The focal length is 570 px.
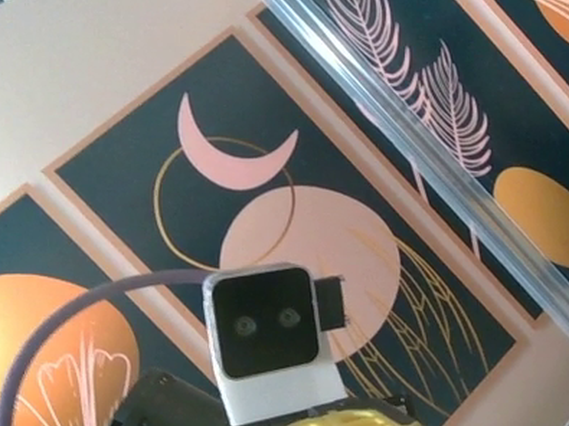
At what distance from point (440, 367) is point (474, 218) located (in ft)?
0.736

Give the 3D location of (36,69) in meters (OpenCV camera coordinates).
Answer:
(-0.316, -0.182, 0.790)

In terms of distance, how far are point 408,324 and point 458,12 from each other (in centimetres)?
41.1

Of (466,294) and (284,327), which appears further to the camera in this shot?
(466,294)

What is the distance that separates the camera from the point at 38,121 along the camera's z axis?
30.62 inches

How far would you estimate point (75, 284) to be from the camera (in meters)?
0.742

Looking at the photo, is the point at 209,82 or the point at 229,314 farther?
the point at 209,82

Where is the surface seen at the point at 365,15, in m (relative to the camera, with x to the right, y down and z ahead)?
(0.106, -0.254, 0.753)

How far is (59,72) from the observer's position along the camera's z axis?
795 mm

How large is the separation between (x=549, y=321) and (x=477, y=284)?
13.0 cm

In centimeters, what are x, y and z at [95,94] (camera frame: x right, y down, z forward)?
(-24.5, -15.4, 79.6)

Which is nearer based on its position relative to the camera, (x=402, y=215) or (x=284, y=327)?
(x=284, y=327)

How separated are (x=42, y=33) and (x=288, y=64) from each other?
0.323m

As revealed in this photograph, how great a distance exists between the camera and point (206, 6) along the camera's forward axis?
0.843m

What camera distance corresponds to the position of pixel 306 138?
2.706 feet

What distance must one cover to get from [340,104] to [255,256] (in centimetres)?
25.6

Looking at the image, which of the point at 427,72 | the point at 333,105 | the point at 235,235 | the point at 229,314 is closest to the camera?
the point at 229,314

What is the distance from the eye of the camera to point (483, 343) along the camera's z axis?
2.603 feet

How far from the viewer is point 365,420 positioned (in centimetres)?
18.7

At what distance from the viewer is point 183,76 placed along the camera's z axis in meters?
0.818

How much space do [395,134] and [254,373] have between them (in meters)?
0.655

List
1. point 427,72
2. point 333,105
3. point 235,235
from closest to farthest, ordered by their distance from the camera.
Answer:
point 427,72
point 235,235
point 333,105

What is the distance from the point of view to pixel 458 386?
0.776m
